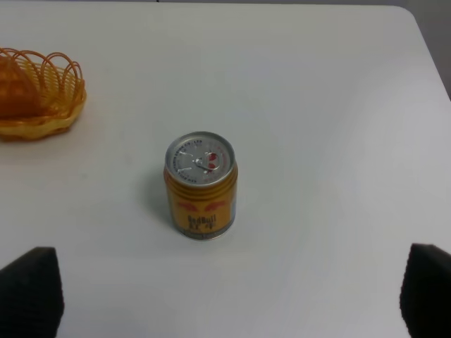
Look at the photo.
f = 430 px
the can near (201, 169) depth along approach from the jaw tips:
9.1 in
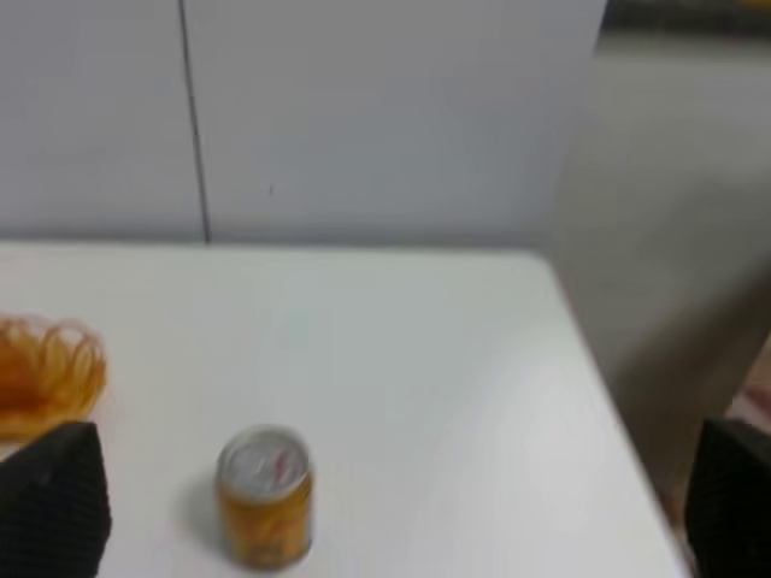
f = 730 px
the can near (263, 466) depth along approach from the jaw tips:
11.7 in
